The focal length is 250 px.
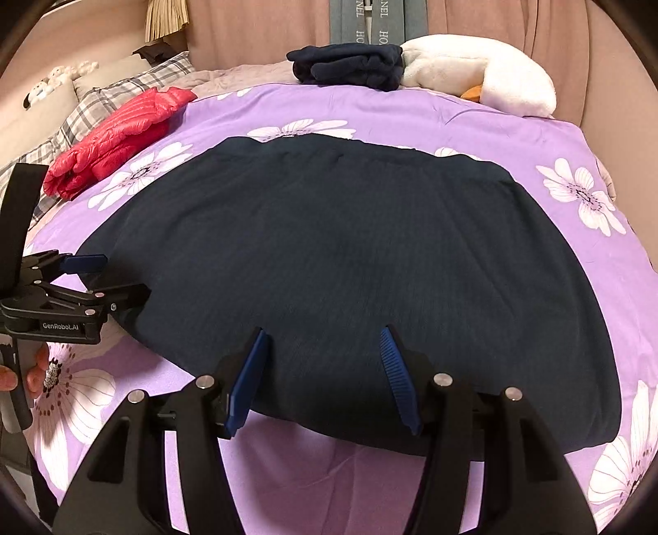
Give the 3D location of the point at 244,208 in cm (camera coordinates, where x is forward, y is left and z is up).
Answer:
(22.0, 7.5, 5.4)

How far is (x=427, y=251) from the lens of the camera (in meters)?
0.174

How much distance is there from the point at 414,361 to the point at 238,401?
0.218ft

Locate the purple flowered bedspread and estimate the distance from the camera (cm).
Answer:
[411, 110], 45.6 cm

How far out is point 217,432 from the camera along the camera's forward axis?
6.1 centimetres

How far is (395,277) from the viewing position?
161 mm

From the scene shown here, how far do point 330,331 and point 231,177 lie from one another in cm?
22.1

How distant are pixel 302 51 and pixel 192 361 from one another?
728 millimetres

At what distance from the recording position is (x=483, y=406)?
6.5 cm

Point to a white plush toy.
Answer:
[481, 69]

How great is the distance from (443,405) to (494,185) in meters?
0.262

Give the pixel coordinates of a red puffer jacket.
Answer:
[119,136]

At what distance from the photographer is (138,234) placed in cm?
20.9

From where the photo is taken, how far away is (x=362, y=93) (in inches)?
19.22

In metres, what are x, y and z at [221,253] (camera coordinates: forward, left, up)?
(0.183, 0.080, 0.011)

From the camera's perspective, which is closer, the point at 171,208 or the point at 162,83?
the point at 171,208

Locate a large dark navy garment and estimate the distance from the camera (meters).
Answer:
(337, 255), 0.175 meters

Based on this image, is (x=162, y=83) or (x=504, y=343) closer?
(x=504, y=343)

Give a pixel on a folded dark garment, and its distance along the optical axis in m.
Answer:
(350, 66), 0.449 m

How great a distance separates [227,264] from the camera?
0.571 feet

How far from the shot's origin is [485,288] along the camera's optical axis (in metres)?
0.149

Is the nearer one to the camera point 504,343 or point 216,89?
point 504,343
